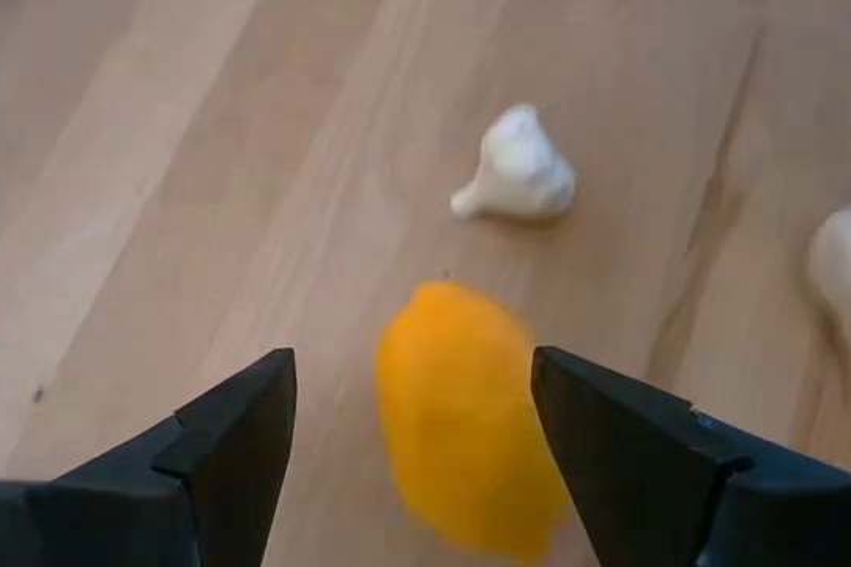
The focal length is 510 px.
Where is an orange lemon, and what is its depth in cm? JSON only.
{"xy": [468, 418], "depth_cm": 14.2}
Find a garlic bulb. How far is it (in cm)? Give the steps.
Pixel: (517, 166)
Edges: (512, 216), (515, 104)
Span in pixels = sqrt((515 - 512)^2 + (216 - 104)^2) = 112 px
True span ≈ 3.6 cm
Depth = focal length * true span / span in pixels = 510 * 3.6 / 112 = 16.4 cm
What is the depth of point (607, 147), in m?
0.19
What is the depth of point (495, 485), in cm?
13.9
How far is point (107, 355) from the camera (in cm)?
18.0
